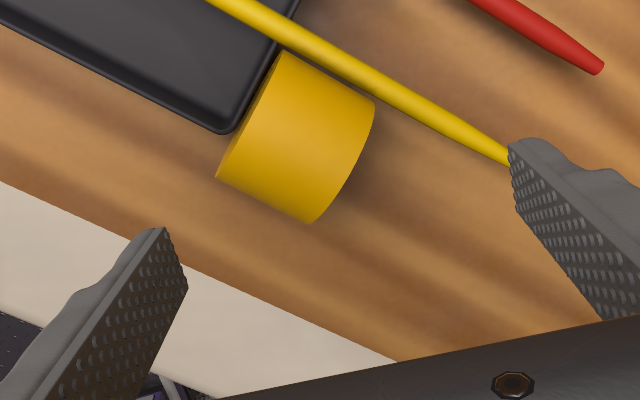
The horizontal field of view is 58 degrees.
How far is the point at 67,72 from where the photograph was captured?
0.981 feet

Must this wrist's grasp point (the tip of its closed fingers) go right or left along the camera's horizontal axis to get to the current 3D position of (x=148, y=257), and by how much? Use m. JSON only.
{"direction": "left", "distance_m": 0.057}

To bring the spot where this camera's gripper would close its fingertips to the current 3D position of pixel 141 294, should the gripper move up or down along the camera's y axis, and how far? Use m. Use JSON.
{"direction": "down", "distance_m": 0.020}

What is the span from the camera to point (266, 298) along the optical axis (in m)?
0.351

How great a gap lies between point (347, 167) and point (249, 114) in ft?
0.172

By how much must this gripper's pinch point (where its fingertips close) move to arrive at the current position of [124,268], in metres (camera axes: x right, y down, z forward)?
(-0.061, 0.013, -0.025)

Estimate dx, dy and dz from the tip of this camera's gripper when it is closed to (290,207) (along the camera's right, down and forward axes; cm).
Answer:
(-2.0, -0.3, 8.4)

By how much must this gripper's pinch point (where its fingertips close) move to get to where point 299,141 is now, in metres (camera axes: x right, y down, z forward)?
(-0.015, -0.032, 0.064)

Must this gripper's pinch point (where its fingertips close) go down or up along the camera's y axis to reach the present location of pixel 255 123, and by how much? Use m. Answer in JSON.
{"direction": "up", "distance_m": 0.039}

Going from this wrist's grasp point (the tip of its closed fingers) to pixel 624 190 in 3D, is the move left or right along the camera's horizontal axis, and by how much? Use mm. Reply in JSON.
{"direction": "right", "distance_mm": 60}

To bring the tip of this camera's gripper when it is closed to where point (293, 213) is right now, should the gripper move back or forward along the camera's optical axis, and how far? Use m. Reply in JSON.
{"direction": "forward", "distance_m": 0.089}

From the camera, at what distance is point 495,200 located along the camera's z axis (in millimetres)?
340

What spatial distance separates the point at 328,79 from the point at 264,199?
0.209 feet

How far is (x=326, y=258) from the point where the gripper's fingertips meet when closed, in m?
0.162

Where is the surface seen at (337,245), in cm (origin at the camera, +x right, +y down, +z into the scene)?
(1.0, 2.7, 34.2)

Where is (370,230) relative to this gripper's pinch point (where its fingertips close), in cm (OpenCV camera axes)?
(2.4, 1.2, 15.5)

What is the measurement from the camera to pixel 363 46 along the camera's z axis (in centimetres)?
30.5

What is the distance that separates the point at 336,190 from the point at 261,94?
5.4cm

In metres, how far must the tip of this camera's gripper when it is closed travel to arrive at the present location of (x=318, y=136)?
0.074

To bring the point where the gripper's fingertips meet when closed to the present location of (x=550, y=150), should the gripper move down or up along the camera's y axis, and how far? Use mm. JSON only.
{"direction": "up", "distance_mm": 20}
